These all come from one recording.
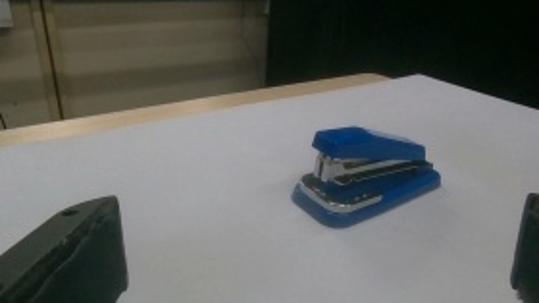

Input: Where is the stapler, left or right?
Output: Right.
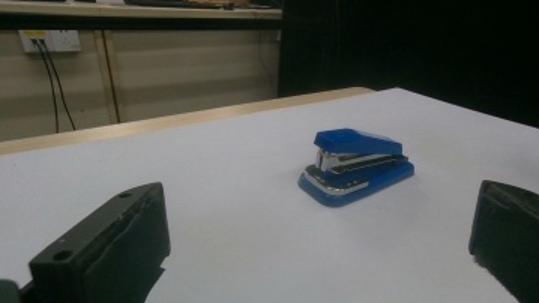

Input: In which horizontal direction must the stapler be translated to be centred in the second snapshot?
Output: Left.
